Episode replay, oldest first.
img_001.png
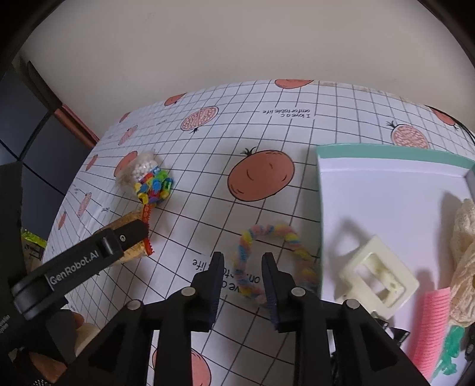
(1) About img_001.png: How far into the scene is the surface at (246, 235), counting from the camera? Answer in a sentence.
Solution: I'd say 16 cm.
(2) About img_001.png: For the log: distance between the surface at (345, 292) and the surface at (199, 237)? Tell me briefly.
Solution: Estimated: 14 cm.
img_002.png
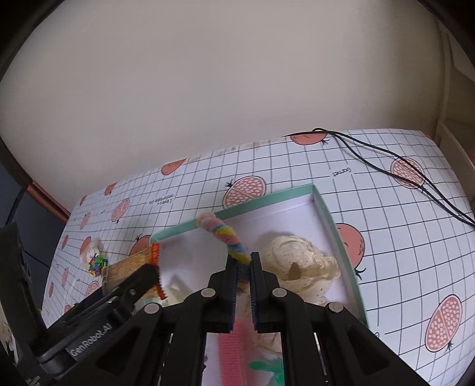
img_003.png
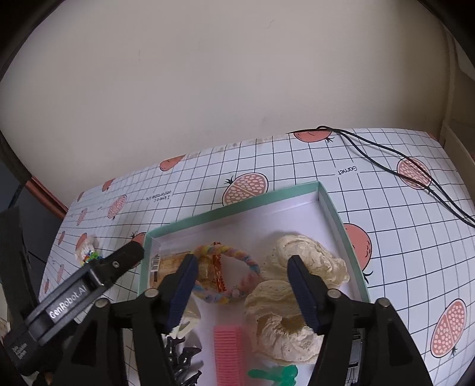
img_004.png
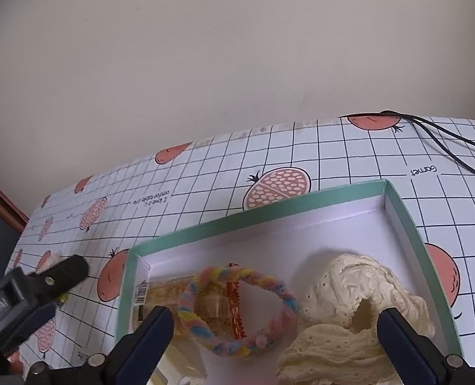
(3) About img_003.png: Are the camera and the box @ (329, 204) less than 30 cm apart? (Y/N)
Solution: Y
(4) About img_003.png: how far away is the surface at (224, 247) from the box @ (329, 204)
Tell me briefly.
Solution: Around 11 cm.
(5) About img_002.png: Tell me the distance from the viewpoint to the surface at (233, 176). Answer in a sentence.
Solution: Its depth is about 30 cm.
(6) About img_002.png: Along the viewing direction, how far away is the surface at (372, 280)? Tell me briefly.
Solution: About 14 cm from the camera.
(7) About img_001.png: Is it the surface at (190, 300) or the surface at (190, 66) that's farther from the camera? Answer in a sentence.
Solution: The surface at (190, 66) is farther.
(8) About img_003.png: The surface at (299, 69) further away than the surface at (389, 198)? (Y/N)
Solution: Y
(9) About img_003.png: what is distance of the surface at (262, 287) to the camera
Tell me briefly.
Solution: Somewhere near 13 cm.
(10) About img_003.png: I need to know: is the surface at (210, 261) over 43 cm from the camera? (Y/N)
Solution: N
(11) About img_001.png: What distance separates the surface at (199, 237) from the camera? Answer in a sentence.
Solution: The surface at (199, 237) sits about 18 cm away.
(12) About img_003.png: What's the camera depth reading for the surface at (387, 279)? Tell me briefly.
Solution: Roughly 13 cm.
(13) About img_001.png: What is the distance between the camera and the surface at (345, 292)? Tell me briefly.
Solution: 9 cm from the camera.
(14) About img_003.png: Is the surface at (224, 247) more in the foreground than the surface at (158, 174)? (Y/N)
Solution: Y
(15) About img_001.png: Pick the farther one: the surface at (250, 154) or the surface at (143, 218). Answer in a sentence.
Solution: That would be the surface at (250, 154).
